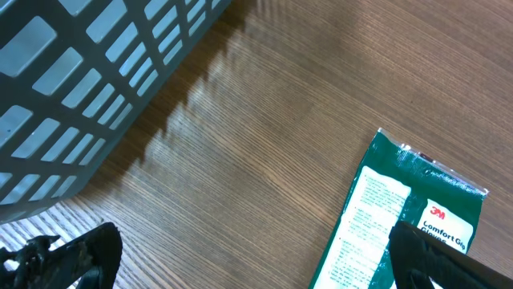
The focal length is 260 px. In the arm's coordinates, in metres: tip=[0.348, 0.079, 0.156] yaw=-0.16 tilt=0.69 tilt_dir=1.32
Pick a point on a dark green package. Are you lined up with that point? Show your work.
Dark green package: at (406, 189)
Where the gripper would land, going straight down: (244, 217)
Error right in the image ≈ 0.167 m
Error up in the image ≈ 0.029 m
Image right, in the arm's axes = (cos(yaw), sin(yaw)) = (cos(-0.16), sin(-0.16)) = (0.987, -0.159)
Image up, in the arm's axes = (-sin(yaw), cos(yaw)) = (0.159, 0.987)
Move = error right × image right + error up × image up = 0.167 × (0.987, -0.159) + 0.029 × (0.159, 0.987) = (0.169, 0.002) m
New position = tip + move = (0.348, 0.079) + (0.169, 0.002) = (0.517, 0.081) m
Distance to move = √(0.169² + 0.002²) = 0.169 m
Lined up (within 0.02 m)? 0.169 ≥ 0.02, so no
